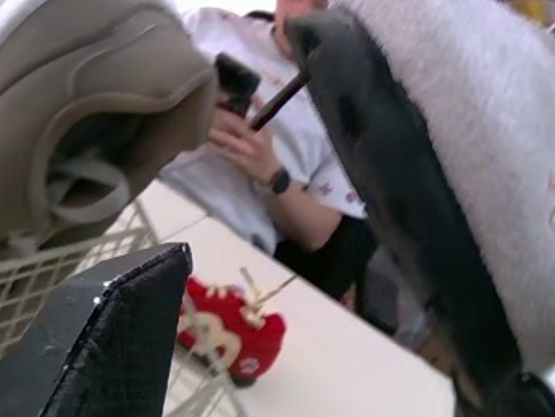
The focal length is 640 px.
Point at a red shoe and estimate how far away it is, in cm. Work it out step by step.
Position in the image: (233, 332)
Endpoints: (196, 309), (273, 360)
Apparent size = sqrt((273 - 196)**2 + (360 - 309)**2) = 92 px
True size ~ 8.0 cm
Distance = focal length * true size / apparent size = 640 * 8.0 / 92 = 55.7 cm
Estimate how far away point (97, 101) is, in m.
0.216
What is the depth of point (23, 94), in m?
0.206
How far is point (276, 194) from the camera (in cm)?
101.1
